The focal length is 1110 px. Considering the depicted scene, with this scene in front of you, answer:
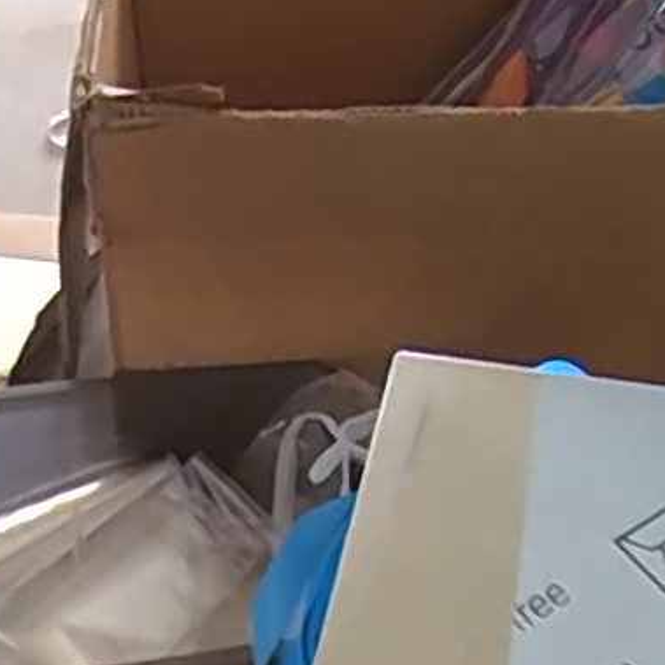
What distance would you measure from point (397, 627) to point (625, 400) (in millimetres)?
148

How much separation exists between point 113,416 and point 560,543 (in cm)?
54.9

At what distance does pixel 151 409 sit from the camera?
90.3cm

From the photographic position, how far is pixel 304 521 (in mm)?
644

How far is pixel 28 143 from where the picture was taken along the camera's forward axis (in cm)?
146.7

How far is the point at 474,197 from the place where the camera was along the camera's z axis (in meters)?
0.834

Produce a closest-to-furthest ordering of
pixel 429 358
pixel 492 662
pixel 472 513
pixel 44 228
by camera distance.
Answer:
pixel 492 662
pixel 472 513
pixel 429 358
pixel 44 228

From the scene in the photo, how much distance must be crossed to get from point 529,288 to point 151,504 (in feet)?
1.082

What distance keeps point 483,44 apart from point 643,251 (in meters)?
0.406

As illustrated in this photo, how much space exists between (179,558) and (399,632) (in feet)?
1.585

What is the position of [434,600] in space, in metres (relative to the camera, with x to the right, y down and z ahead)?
(0.036, 0.094, 0.397)

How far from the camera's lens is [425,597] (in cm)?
39.7

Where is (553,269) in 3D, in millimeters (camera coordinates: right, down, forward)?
(165, -47, 821)

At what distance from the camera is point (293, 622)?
666mm

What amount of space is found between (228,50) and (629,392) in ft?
2.516

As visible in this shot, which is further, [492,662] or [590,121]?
[590,121]

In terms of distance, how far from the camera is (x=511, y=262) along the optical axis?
0.833 metres

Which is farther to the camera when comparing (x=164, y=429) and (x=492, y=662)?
(x=164, y=429)

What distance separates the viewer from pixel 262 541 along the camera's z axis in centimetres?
88.1

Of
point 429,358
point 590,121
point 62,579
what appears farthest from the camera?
point 62,579

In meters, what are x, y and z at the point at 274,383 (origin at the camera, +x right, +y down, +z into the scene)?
(-0.045, 0.039, 0.883)

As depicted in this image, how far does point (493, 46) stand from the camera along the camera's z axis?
3.666 ft

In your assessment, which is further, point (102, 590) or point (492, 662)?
point (102, 590)
